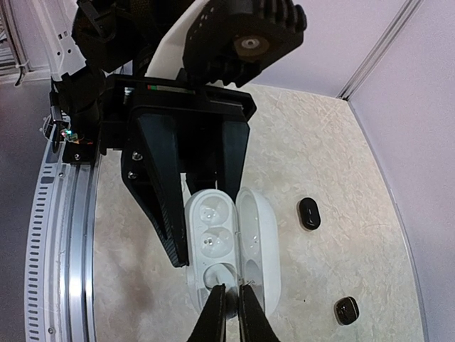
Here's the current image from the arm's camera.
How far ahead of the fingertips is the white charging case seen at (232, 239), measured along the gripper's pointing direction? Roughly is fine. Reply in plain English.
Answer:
Measured along the approach axis, the fingertips are short of the white charging case seen at (232, 239) by 1 in.
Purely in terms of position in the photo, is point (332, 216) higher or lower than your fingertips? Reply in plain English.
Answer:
Point (332, 216) is higher in the photo.
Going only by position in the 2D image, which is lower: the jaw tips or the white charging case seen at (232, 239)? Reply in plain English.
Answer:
The jaw tips are lower in the 2D image.
